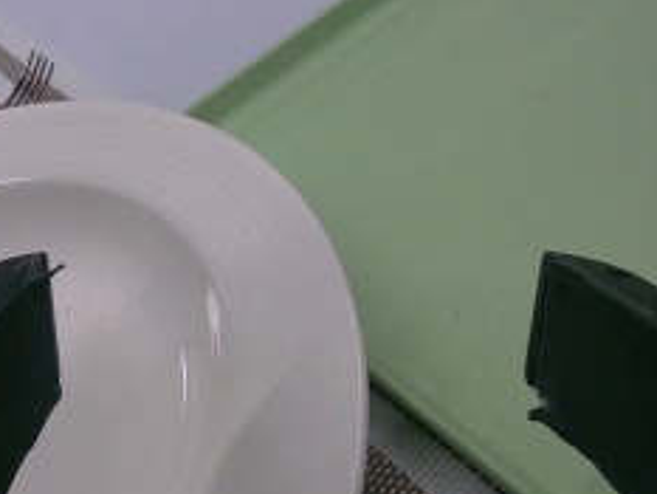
viewer distance to the tray at (610, 117): 9 in
the plate at (74, 328) z distance from camera: 7 in
the surface at (602, 173) camera depth: 8 in
camera range to the surface at (587, 74): 10 in
depth at the surface at (232, 43): 11 in
the surface at (511, 478) distance from lens: 6 in
depth of the surface at (238, 492): 5 in
